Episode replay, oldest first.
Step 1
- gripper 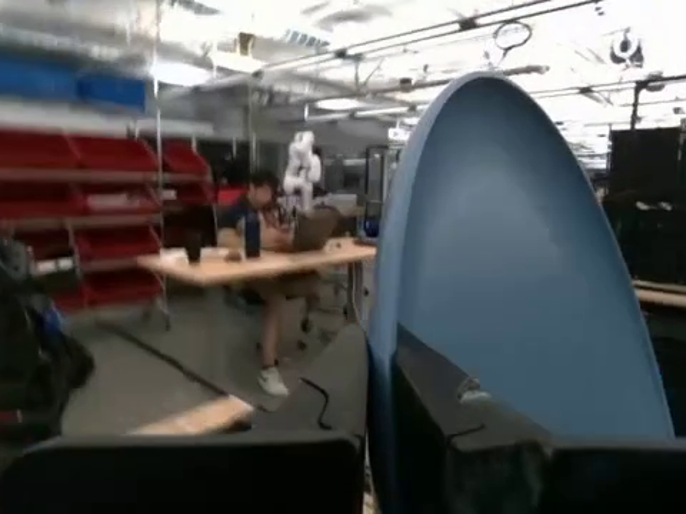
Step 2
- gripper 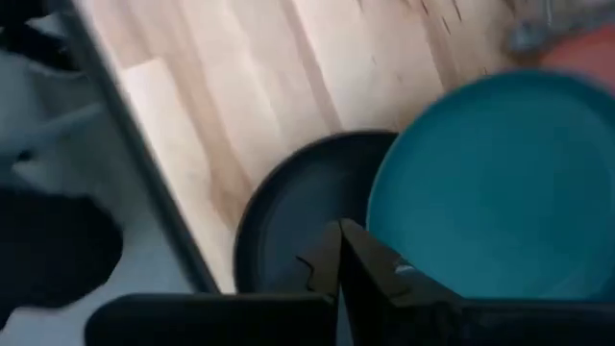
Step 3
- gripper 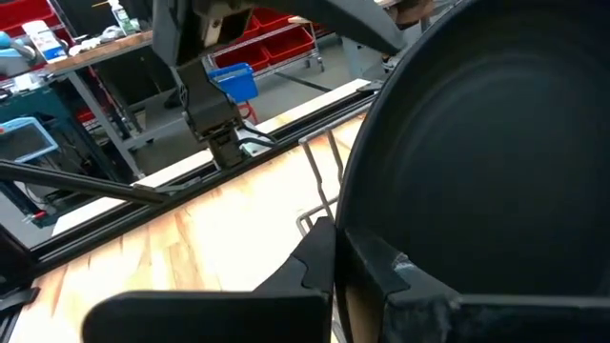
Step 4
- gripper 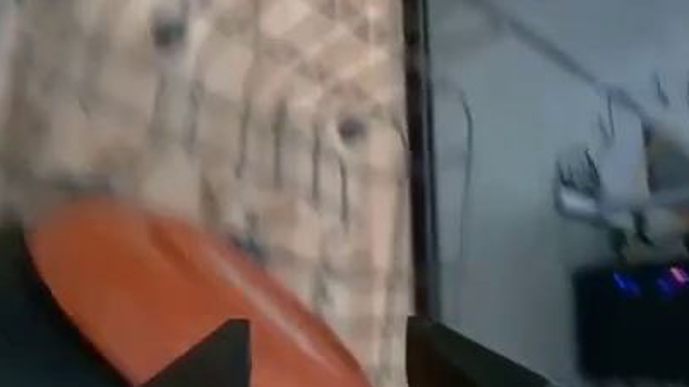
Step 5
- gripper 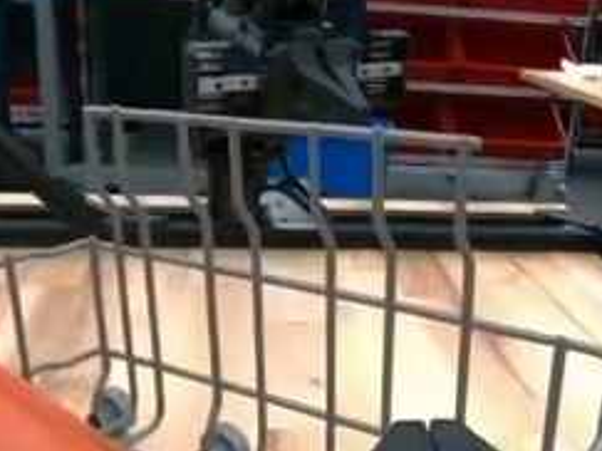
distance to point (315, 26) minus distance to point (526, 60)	-10.3 feet
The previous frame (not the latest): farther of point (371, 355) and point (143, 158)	point (371, 355)
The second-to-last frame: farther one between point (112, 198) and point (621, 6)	point (621, 6)
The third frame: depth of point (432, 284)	0.2 feet
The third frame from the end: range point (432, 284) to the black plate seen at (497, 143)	0.3 feet
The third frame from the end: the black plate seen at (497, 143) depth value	0.4 feet
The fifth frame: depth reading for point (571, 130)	12.3 feet
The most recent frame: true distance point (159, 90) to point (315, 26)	9.9 feet
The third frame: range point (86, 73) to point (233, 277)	7.8 feet
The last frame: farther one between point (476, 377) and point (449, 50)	point (449, 50)
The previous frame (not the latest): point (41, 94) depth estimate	1.0 feet
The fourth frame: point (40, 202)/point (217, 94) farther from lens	point (217, 94)
